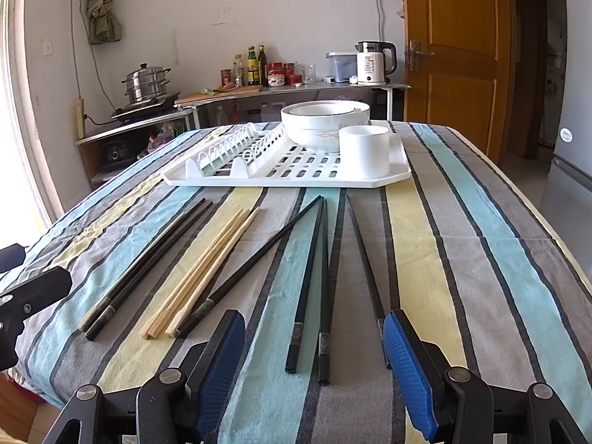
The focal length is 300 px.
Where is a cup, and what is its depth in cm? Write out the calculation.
Position in the image: (364, 151)
Endpoints: (339, 151), (389, 151)
Span in pixels = 389 - 339 = 50 px
Real span ≈ 6.5 cm
Distance = focal length × real span / span in pixels = 300 × 6.5 / 50 = 39.0 cm
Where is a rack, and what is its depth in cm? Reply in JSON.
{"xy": [364, 177], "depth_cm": 38.4}
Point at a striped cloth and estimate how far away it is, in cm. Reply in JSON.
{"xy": [486, 265], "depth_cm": 25.0}
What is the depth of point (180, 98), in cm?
133.7
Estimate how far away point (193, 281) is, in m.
0.249
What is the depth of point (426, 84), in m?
1.444
